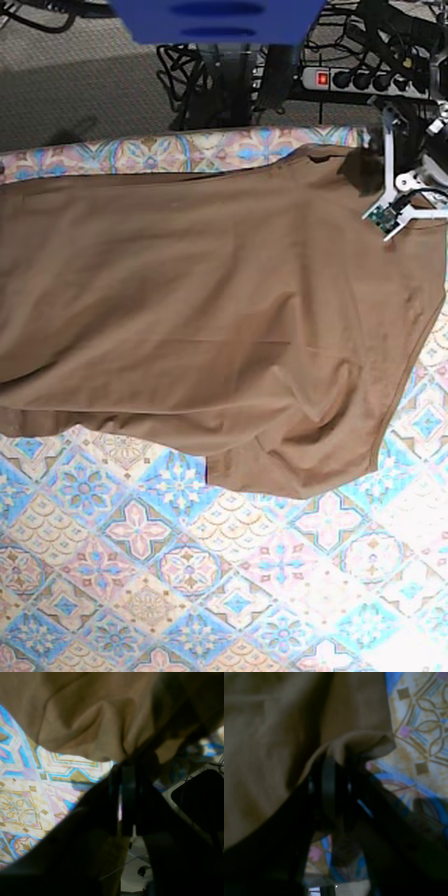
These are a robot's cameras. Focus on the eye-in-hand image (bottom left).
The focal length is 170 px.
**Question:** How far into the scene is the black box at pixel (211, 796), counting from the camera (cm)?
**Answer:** 96.7 centimeters

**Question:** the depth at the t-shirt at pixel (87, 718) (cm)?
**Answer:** 11.8 centimeters

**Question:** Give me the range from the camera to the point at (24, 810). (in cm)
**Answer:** 21.2 centimeters

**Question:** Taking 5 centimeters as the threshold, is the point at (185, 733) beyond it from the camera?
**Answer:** yes

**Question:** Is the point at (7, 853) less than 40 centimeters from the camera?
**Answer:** yes

